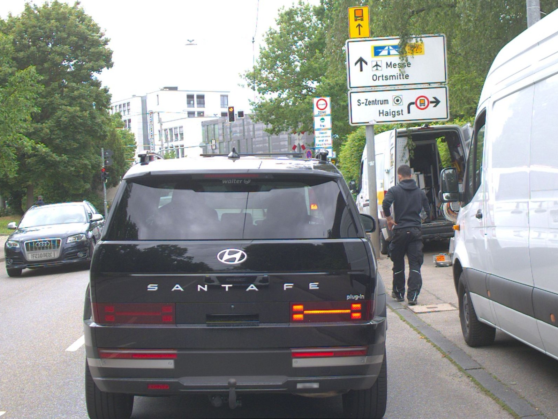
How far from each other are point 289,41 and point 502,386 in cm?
5475

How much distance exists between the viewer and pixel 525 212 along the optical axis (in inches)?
325

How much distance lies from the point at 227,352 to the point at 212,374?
19 cm

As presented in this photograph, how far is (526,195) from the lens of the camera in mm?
8298

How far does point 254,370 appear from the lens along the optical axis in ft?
22.4

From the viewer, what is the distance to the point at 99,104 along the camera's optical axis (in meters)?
63.7

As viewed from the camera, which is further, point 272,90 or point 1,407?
point 272,90

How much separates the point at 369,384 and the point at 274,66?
57.1 m

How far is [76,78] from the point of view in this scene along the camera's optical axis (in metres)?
59.8

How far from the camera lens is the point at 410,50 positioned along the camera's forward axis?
24.0 metres

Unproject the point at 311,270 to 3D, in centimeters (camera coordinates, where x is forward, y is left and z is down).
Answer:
(673, -18, 34)

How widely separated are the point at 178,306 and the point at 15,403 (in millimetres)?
2396

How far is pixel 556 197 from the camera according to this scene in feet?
24.2

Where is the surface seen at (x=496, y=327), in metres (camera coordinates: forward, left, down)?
(9.85, -1.79, 0.96)

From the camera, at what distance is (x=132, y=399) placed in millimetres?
6739

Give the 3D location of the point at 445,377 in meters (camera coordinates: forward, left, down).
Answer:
(9.62, -1.34, 1.35)

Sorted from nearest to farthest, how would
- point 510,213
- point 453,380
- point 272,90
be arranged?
point 510,213
point 453,380
point 272,90

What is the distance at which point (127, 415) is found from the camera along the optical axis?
730 cm

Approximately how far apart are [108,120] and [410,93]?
38242mm

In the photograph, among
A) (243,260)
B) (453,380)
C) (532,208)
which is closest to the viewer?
(243,260)

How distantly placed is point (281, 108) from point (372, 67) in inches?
1611

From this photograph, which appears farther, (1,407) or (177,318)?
(1,407)
